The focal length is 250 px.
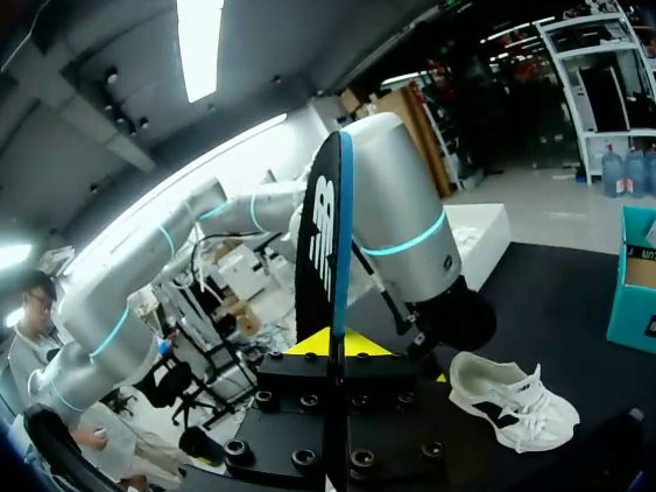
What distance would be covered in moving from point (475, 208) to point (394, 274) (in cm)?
65.7

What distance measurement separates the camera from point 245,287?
12.043 ft

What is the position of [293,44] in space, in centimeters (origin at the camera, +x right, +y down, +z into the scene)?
(-61.1, -327.2, 301.9)

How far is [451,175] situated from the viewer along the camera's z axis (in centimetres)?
322.7

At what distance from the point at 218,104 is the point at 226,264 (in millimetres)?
2969

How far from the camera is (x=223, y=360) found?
1.70 m

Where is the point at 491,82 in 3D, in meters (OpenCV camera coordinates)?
(2.423, -2.449, 2.475)

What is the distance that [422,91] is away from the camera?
272.1cm

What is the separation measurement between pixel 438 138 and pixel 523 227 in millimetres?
1889

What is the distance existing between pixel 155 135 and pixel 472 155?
525.6 centimetres

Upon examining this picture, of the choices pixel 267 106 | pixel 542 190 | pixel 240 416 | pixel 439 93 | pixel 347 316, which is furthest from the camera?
pixel 267 106

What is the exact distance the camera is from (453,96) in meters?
2.78

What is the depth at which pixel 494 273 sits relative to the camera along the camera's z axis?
0.61 m

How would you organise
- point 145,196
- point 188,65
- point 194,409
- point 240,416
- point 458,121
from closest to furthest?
point 188,65, point 240,416, point 194,409, point 458,121, point 145,196

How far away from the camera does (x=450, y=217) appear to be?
0.82 meters

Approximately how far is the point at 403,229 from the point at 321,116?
5334 mm

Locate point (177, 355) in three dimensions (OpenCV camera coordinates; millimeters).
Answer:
(-1549, 1120, 2013)

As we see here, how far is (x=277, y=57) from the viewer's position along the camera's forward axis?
3246 mm

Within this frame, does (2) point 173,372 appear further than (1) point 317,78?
No

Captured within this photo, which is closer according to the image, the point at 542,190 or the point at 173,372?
the point at 173,372

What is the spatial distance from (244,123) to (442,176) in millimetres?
3741

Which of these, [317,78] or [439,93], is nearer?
[439,93]

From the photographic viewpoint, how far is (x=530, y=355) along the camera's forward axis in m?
0.34
